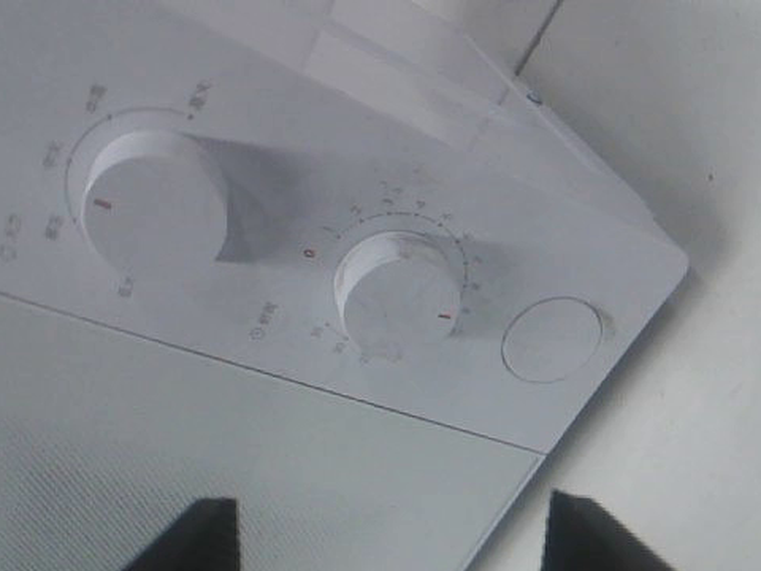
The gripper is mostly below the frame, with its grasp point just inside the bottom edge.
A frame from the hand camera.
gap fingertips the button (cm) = 16.6
